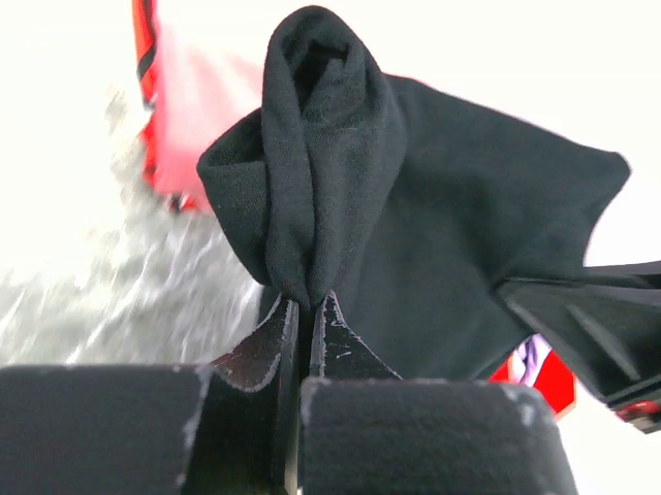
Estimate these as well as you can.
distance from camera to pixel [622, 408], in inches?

About 8.0in

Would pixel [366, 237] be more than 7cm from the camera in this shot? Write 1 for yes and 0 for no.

1

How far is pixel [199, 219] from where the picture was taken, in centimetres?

About 32.3cm

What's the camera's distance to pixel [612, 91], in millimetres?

About 598mm

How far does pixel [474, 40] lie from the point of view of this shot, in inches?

About 18.7in

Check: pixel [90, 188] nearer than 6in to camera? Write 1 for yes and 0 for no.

0

